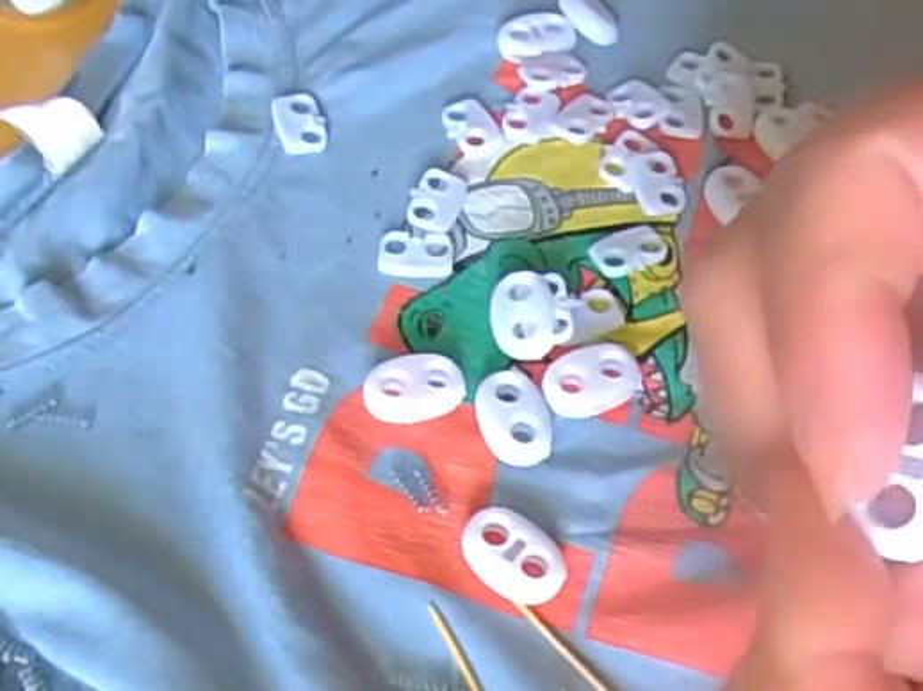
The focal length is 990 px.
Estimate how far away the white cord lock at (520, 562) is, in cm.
19.9
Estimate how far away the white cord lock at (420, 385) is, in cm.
21.8
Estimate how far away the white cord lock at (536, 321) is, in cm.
22.9
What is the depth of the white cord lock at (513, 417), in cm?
21.5
